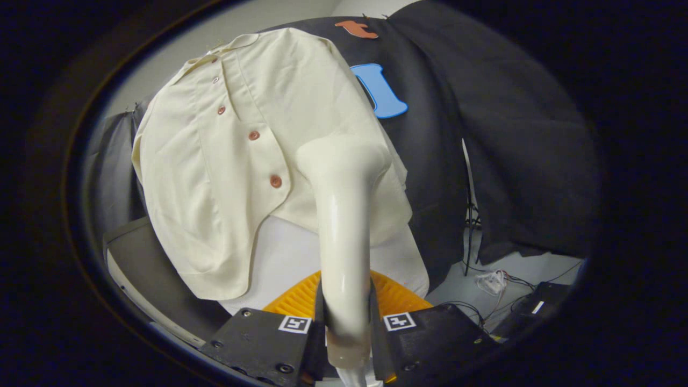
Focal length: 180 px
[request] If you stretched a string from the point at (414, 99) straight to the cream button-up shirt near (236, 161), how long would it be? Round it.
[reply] 26 inches
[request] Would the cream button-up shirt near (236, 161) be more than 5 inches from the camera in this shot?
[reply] Yep
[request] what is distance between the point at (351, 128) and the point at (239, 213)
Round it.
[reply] 7 inches
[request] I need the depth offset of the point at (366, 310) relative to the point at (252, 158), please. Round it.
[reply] -4 inches
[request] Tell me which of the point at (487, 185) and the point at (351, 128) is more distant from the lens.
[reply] The point at (487, 185)
